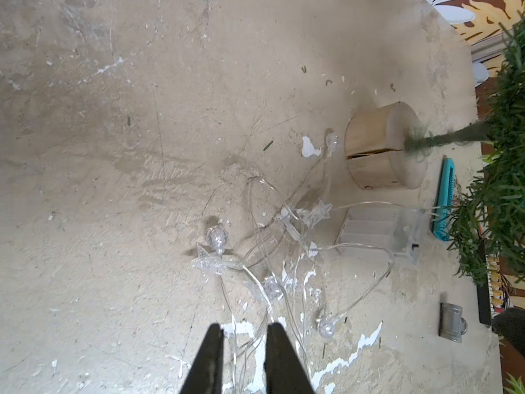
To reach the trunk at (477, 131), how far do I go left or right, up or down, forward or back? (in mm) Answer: Right: 222 mm, up: 0 mm, forward: 202 mm
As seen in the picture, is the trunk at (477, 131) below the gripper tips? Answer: No
